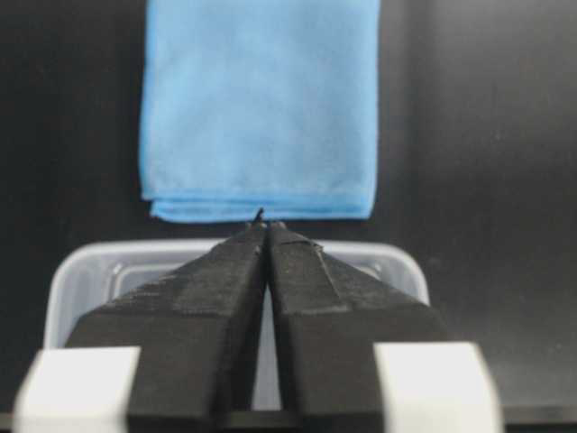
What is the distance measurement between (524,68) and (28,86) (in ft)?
1.07

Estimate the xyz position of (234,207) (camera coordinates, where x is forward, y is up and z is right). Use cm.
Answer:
(35.7, 0.3, -2.7)

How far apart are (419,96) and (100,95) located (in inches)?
8.18

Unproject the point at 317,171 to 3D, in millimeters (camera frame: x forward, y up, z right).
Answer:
(357, 26, 25)

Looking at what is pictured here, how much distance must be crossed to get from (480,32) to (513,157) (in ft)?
0.29

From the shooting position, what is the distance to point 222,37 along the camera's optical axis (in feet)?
1.17

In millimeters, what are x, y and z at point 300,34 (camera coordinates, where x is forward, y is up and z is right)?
(359, 111, 14)

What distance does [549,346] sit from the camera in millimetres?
365

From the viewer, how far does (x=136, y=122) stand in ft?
1.20

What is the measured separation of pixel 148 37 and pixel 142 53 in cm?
1.3

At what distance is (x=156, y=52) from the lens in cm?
35.7

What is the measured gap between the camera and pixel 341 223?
0.37 m

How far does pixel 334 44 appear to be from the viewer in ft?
1.18

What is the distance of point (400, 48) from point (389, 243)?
0.13m

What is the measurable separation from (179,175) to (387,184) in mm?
133

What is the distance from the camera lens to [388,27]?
0.38 m

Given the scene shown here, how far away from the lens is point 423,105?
376mm

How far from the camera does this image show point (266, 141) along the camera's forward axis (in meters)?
0.35
